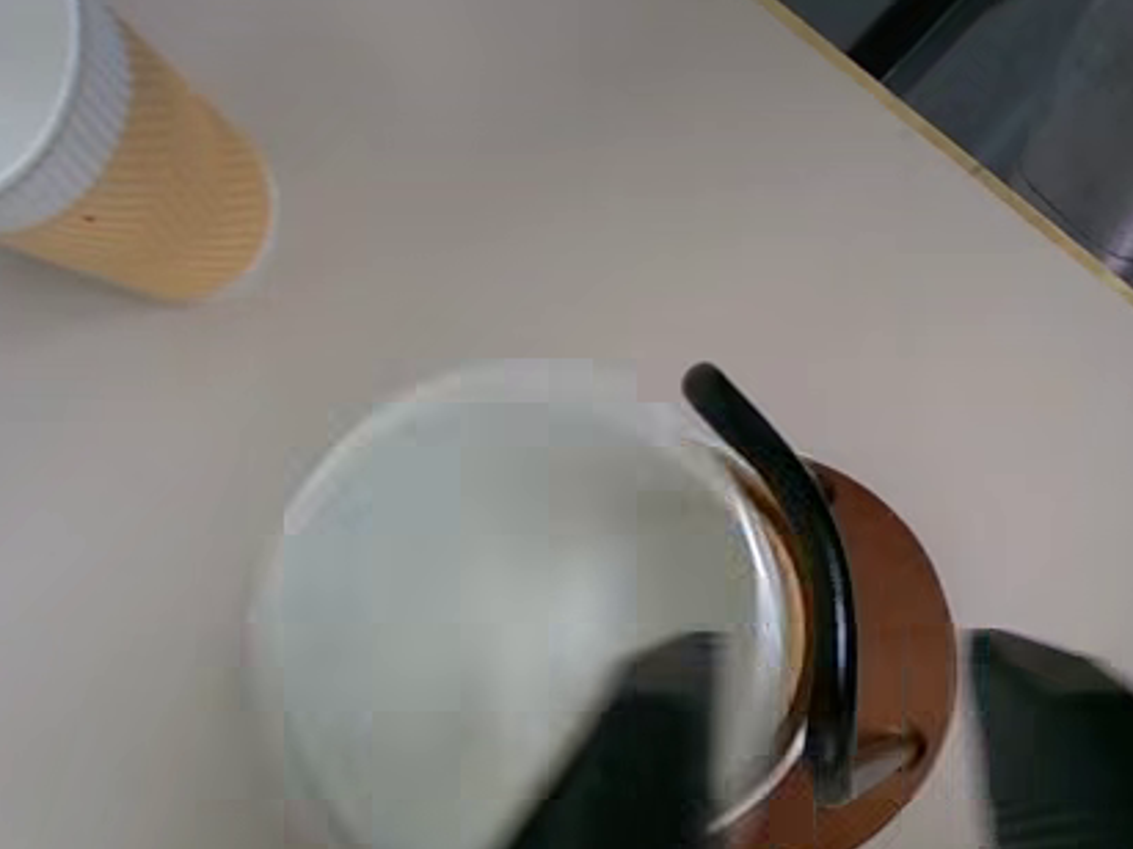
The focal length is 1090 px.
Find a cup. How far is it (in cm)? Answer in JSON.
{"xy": [12, 111], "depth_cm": 23.9}
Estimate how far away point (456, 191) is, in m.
0.303
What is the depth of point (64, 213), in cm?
24.6
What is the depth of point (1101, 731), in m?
0.080
